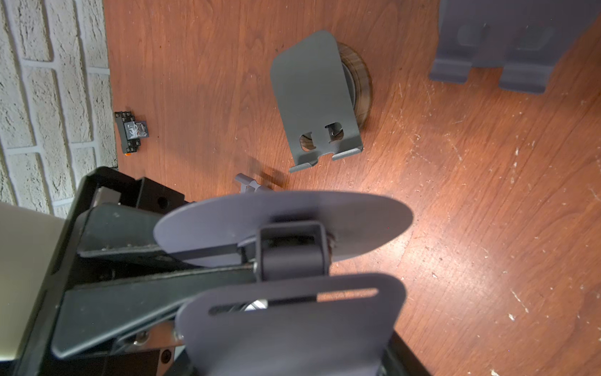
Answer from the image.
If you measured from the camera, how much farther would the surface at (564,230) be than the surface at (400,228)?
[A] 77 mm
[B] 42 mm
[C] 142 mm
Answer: A
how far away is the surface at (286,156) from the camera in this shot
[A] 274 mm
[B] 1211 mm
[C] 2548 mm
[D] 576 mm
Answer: A
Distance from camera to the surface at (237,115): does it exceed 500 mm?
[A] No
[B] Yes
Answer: A
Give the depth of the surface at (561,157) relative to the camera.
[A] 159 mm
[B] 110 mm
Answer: A
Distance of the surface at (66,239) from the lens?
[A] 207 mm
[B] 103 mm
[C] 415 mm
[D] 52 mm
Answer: B
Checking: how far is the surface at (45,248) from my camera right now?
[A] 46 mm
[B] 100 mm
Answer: B
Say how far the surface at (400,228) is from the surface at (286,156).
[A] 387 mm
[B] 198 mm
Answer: B
